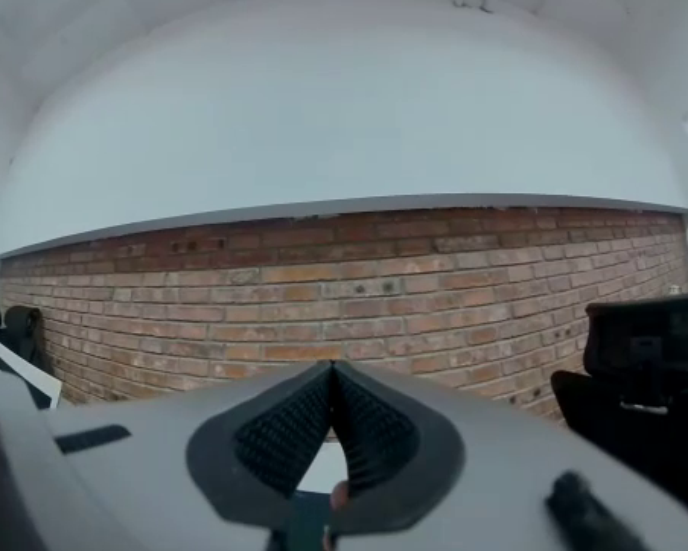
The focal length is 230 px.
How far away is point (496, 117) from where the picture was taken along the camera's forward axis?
0.625 m

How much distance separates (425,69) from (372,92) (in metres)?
0.278

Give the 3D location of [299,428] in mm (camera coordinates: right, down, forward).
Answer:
(-16, 58, 79)

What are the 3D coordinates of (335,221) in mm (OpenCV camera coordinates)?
(-26, -171, 713)

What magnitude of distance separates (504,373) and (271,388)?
0.839 metres

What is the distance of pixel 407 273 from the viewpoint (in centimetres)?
69.1

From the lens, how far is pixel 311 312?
677mm

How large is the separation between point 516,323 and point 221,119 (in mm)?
1227

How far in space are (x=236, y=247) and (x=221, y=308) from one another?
0.669ft

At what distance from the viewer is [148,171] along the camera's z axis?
0.612 m

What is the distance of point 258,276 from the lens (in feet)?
2.273

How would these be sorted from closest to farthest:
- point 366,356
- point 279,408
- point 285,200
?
point 279,408 < point 285,200 < point 366,356

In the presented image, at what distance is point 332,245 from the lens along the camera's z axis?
70.3 cm

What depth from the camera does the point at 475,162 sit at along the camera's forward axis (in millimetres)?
597

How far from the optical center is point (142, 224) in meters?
0.603

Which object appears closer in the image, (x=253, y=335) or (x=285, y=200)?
(x=285, y=200)

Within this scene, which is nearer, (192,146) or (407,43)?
(192,146)

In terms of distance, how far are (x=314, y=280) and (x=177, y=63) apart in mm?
1313

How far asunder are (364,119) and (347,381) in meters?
0.750

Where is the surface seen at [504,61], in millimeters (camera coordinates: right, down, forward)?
(774, -968, 680)

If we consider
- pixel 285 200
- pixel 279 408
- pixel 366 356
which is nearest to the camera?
pixel 279 408

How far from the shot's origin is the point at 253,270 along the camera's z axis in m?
0.695

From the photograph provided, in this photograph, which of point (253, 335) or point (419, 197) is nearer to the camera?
point (419, 197)
